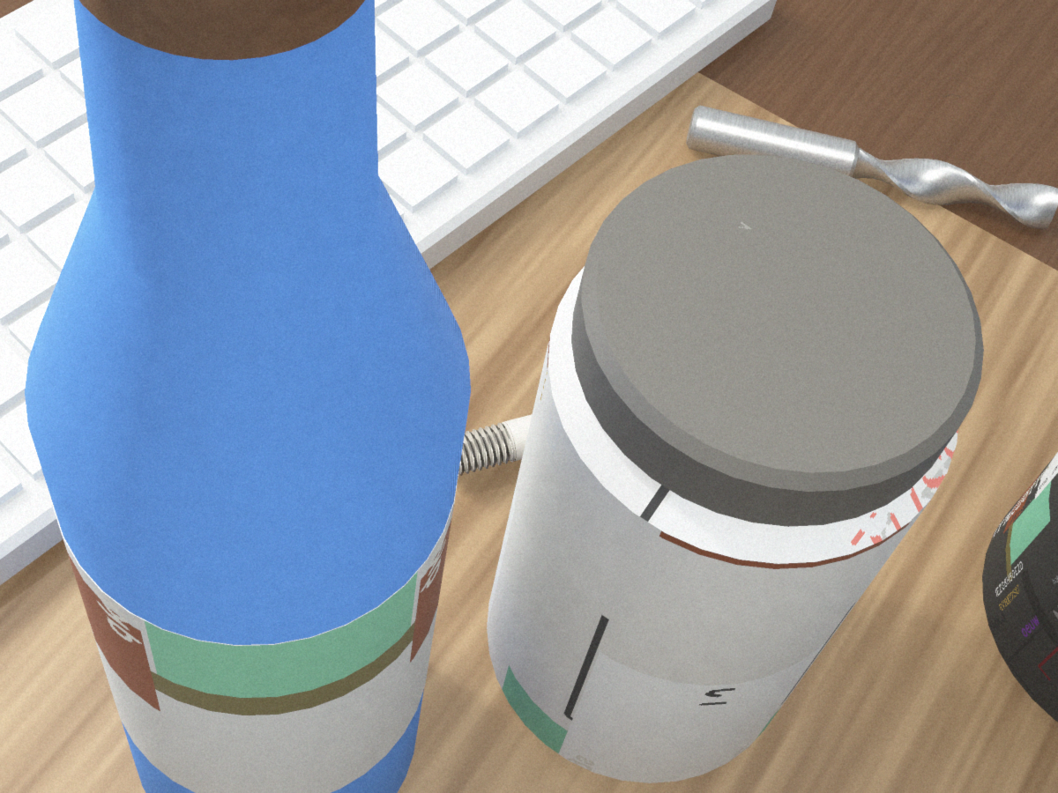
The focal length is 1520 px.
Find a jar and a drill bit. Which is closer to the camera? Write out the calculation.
Jar: pixel (722, 456), depth: about 21.7 cm
Drill bit: pixel (860, 164), depth: about 41.7 cm
Depths: 21.7 < 41.7
Closer to the camera: jar
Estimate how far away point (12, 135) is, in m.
0.379
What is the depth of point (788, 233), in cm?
23.9
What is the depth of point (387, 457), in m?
0.191
